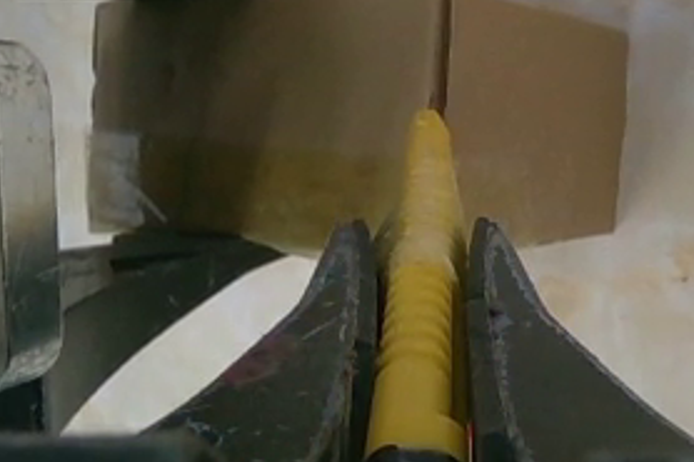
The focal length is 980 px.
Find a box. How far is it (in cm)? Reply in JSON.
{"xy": [250, 113], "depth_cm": 23.3}
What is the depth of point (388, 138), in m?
0.212
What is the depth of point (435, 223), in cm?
13.5
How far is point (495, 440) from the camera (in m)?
0.075
